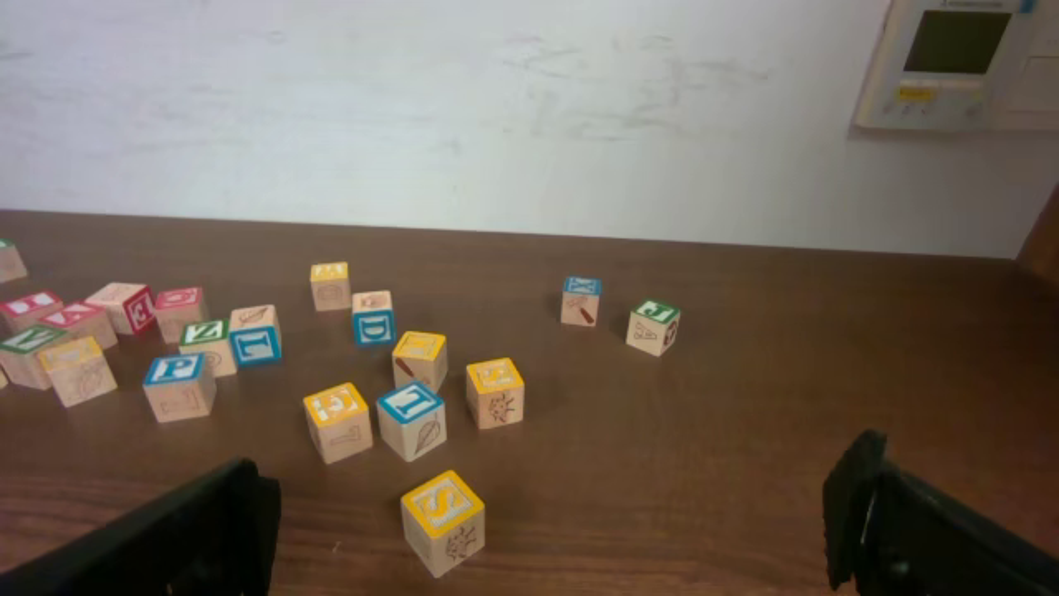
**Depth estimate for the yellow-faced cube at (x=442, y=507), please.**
10.1 in.

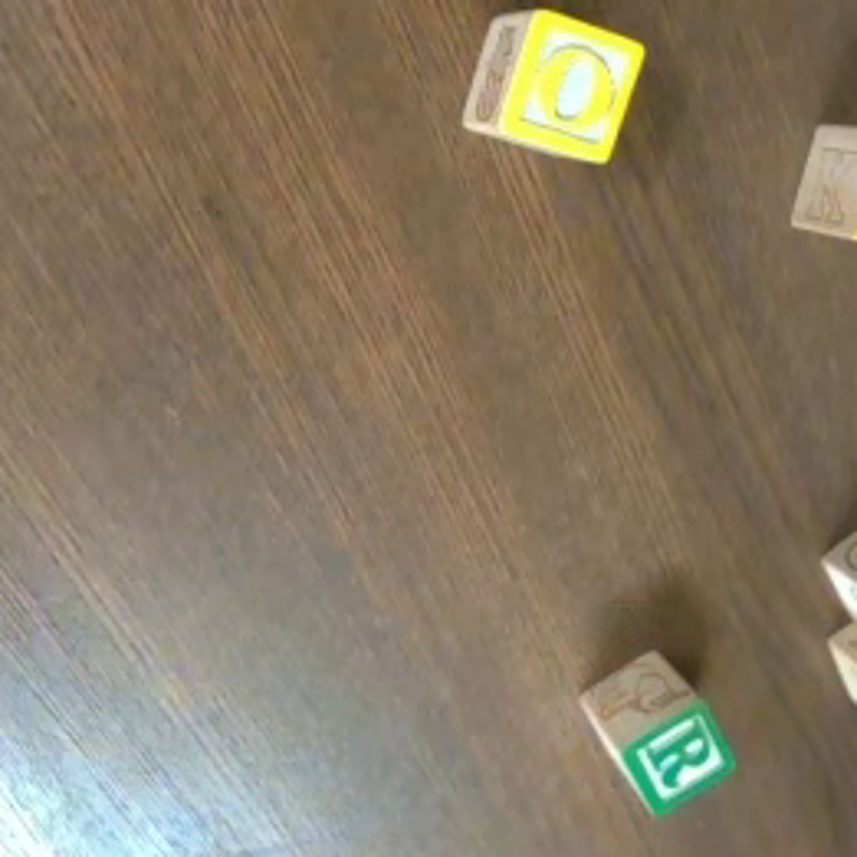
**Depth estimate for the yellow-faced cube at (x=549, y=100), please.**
10.2 in.

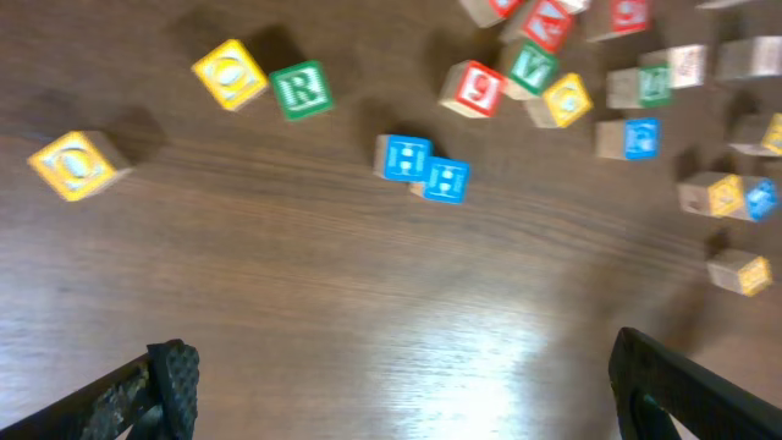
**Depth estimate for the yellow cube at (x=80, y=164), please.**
9.0 in.

